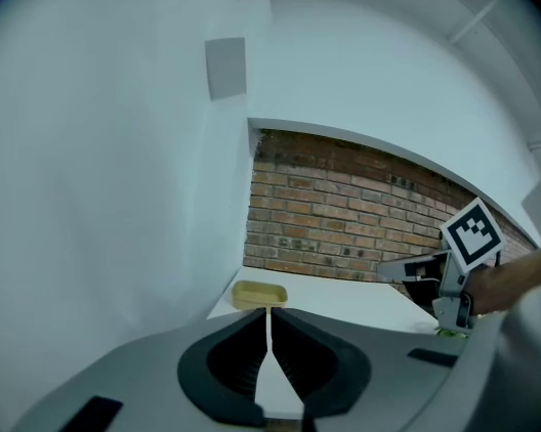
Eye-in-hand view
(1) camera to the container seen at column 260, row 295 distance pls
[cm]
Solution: Close to 48.5 cm.
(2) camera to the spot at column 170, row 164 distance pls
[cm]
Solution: Close to 41.3 cm.
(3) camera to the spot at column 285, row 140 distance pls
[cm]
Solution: Close to 74.2 cm.
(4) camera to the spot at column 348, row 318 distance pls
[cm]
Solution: Close to 39.9 cm.
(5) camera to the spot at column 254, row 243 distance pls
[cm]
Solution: Close to 74.6 cm.
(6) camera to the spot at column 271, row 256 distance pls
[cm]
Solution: Close to 74.1 cm.
